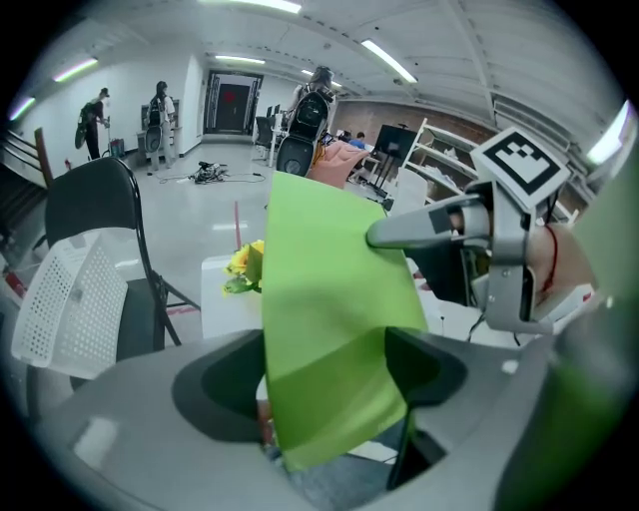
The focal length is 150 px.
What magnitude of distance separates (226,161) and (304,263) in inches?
144.32

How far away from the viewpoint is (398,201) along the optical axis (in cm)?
94.2

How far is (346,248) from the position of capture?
11.5cm

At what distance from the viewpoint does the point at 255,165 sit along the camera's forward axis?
2.603 m

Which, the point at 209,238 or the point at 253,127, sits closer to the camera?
the point at 209,238

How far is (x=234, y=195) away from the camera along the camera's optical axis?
159.6 cm

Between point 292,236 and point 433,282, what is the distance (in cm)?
15.8

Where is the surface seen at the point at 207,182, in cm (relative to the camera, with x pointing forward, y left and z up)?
(165.7, 162.5, 101.7)

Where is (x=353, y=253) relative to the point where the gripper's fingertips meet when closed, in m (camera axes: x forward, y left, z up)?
(0.006, -0.015, 0.055)

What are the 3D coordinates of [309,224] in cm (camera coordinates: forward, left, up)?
(11.1, 1.1, 2.3)

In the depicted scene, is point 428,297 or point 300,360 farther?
point 428,297

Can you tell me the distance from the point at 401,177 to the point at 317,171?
89.6 cm

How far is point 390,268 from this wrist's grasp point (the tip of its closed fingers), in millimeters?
66

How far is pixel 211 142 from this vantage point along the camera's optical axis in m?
3.615

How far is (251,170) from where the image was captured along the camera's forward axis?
2334 mm

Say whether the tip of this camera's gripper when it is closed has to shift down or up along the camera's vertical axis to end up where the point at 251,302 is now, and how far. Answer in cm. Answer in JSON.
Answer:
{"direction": "down", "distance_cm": 8.2}

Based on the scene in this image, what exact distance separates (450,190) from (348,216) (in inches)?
138.79

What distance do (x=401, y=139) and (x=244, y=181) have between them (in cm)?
341.5

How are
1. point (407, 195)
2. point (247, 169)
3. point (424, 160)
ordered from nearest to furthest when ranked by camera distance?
point (407, 195)
point (247, 169)
point (424, 160)

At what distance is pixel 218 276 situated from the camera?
40.8 centimetres

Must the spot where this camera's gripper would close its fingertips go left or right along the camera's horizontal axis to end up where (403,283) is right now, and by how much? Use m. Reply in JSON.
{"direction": "right", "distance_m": 0.062}

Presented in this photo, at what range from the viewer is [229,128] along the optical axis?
3982 mm

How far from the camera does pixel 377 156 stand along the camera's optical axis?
139.40 inches

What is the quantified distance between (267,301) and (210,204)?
6.021 feet

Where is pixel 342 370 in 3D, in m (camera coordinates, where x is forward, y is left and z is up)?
(0.080, -0.012, -0.072)

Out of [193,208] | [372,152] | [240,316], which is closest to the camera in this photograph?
[240,316]
